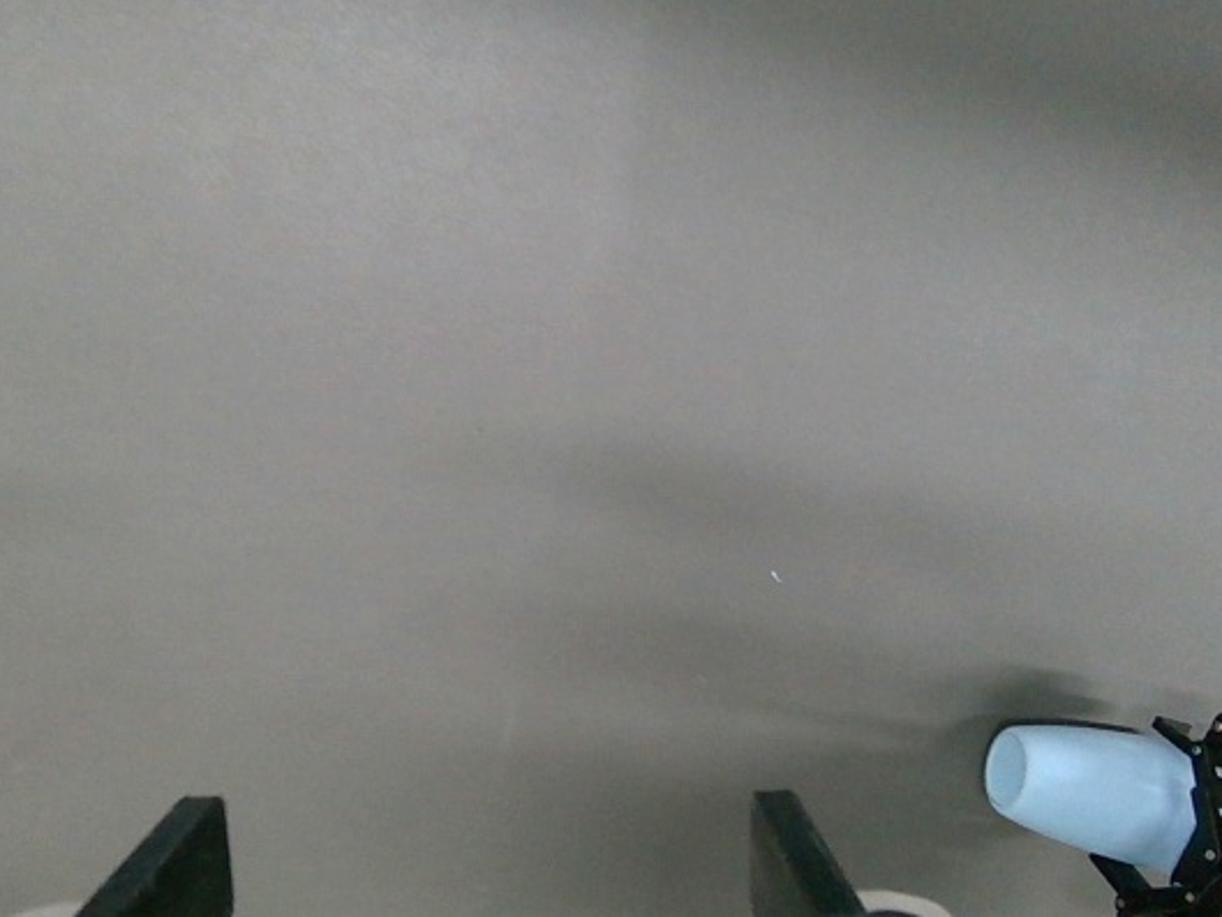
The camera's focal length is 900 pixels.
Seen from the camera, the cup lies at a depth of 50.3 cm.
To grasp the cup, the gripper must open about 7.1 cm.
